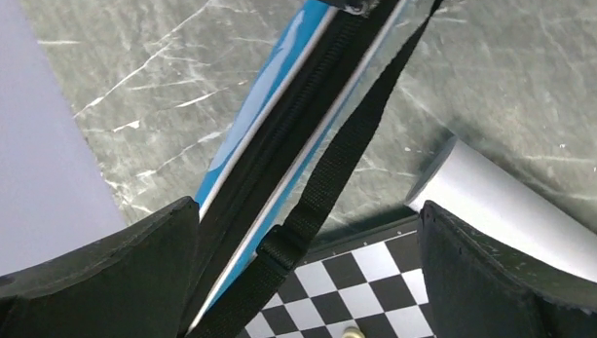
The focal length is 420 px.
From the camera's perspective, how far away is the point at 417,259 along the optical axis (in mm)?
372

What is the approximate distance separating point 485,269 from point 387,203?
0.30 metres

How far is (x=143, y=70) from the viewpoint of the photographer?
1.482ft

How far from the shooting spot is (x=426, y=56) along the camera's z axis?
0.33 m

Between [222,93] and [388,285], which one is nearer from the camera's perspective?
[388,285]

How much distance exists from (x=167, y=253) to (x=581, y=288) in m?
0.10

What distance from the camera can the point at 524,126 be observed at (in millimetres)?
313

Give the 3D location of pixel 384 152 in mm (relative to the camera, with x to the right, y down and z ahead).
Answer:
(77, -15, 371)

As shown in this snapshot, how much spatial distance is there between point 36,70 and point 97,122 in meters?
0.09

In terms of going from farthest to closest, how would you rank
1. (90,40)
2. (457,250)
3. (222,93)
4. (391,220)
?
(90,40) > (222,93) > (391,220) > (457,250)

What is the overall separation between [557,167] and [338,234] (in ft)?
0.68

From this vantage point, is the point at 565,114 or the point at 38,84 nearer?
the point at 565,114

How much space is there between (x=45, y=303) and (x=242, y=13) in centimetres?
35.0

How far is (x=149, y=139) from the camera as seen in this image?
48.4 cm

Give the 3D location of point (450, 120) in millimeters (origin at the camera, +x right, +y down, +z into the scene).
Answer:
(125, -40, 336)

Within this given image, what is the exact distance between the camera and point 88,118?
51.3cm

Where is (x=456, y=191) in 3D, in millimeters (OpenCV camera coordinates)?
(113, 16, 293)

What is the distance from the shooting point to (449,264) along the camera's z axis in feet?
0.36

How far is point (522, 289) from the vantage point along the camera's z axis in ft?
0.24

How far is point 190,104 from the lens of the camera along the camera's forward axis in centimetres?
44.2

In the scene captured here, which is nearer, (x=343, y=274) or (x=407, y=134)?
(x=407, y=134)

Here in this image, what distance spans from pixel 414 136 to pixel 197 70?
22.3 cm

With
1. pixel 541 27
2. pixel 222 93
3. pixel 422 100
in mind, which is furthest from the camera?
pixel 222 93
